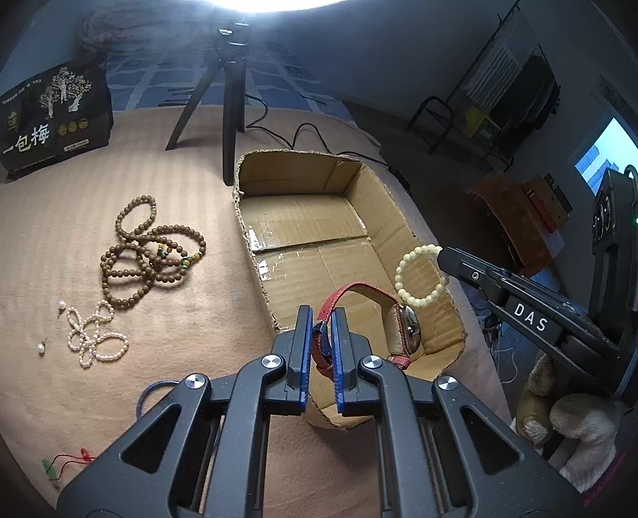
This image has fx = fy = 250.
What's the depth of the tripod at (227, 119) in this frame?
Approx. 246 mm.
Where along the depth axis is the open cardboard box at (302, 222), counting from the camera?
Approx. 281 mm.
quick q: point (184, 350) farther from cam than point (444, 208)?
No.
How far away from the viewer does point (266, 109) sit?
Approx. 425 mm.
